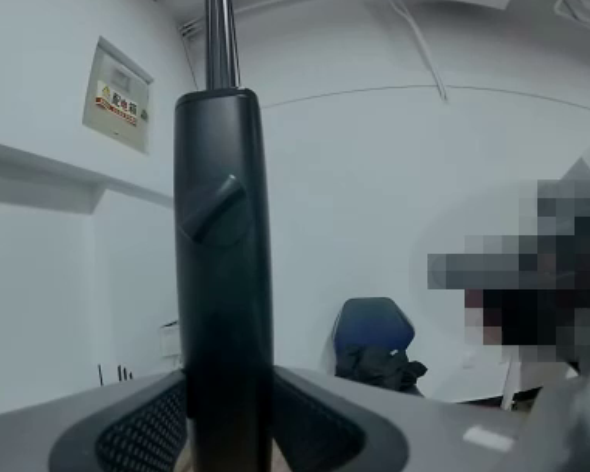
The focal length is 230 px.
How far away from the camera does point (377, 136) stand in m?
1.484

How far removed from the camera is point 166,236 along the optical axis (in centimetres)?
123.3

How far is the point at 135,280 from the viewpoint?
944 millimetres

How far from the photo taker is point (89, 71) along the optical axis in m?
0.668

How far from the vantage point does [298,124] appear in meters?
1.534

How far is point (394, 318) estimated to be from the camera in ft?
4.151

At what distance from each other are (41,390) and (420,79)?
8.703 feet

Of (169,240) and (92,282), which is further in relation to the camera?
(169,240)

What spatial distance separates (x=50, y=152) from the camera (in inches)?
19.97

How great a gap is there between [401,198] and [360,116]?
1.916 feet

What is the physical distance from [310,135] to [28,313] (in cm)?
174.3

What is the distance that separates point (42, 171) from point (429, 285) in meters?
2.048

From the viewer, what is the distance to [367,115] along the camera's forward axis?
1.495 m

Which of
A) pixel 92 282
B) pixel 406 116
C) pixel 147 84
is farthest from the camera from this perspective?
pixel 406 116

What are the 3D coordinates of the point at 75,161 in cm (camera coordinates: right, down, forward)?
(-79.2, -31.1, 61.5)

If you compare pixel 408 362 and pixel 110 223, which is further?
pixel 408 362

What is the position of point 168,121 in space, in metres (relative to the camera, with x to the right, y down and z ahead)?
(-0.777, -0.772, 1.298)

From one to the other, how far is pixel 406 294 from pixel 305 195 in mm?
870

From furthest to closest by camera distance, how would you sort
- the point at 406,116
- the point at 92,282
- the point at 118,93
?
the point at 406,116
the point at 118,93
the point at 92,282

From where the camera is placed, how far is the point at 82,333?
673 mm

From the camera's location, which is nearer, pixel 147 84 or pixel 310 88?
pixel 147 84

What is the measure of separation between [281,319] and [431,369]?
3.489 feet

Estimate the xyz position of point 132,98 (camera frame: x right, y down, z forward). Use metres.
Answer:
(-0.835, -0.797, 0.994)
